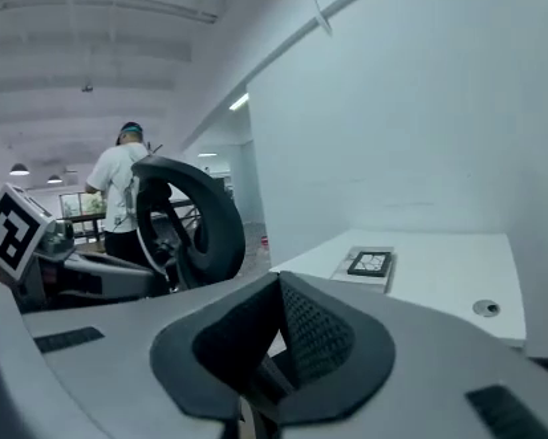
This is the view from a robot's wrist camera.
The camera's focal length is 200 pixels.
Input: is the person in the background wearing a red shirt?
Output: no, the shirt is white
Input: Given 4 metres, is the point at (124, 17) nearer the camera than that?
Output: Yes
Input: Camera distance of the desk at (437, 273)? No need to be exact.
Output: 0.5 metres
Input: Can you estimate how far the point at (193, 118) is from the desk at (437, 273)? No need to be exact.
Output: 3.7 metres
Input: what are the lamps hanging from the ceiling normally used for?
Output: lighting up the room
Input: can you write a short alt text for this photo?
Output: a wrist camera view of a gripper near a white table, with a person standing in the background of a bright room.
